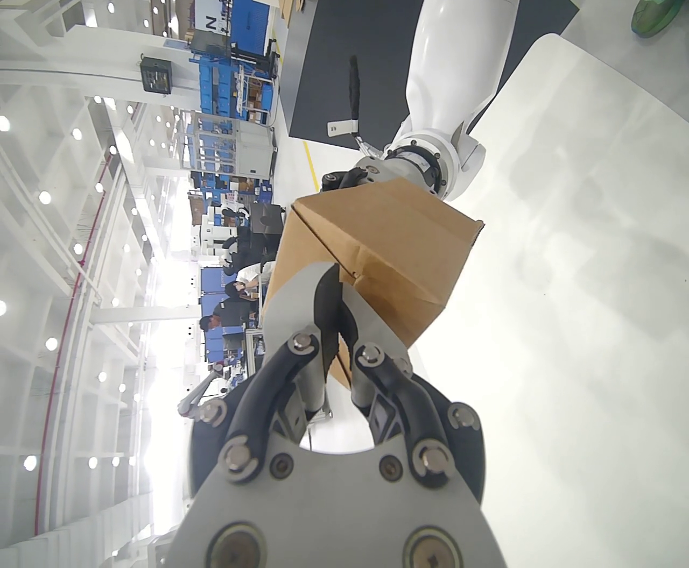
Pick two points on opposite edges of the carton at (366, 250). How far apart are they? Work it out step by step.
Physical size ≈ 8.9 cm
Edges: (284, 226), (458, 278)
Size in the image = √((458 − 284)² + (278 − 226)²) = 182 px
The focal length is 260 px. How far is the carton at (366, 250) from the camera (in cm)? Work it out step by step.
Depth = focal length × physical size / size in the image = 260 × 8.9 / 182 = 12.7 cm
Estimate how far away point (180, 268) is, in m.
6.588
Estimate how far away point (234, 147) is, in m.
5.608
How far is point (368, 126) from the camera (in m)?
1.004
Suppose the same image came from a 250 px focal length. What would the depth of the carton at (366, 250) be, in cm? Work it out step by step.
Depth = focal length × physical size / size in the image = 250 × 8.9 / 182 = 12.2 cm
